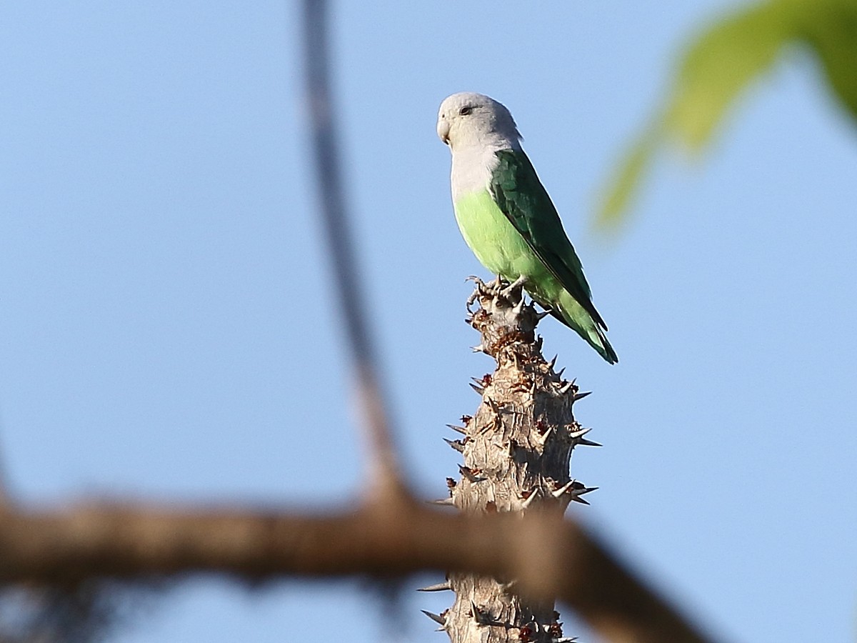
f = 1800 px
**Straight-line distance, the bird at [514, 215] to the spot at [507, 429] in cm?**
23.2 cm

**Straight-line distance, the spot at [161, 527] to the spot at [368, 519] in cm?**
3.9 cm

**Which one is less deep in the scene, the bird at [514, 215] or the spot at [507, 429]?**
the spot at [507, 429]

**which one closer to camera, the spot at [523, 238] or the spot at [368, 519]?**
the spot at [368, 519]

